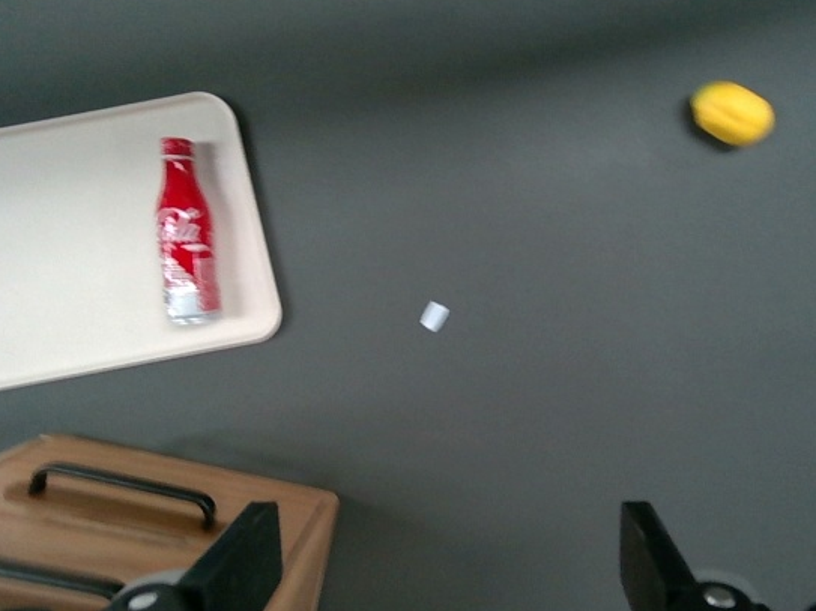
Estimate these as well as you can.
From the viewpoint of this photo, the cream tray seen at (68, 254) is 25 in away.
The length of the coke bottle seen at (187, 231) is about 8 in.
The span of the yellow lemon seen at (732, 114) from edge to edge is 2 in.
From where the picture was taken, the yellow lemon seen at (732, 114) is about 23 in away.
The estimated length of the yellow lemon seen at (732, 114) is 4 in.
distance from the cream tray seen at (68, 254) to the small white scrap seen at (433, 317) is roughly 16 in
The distance from the camera to the coke bottle seen at (187, 231) is 23 in.
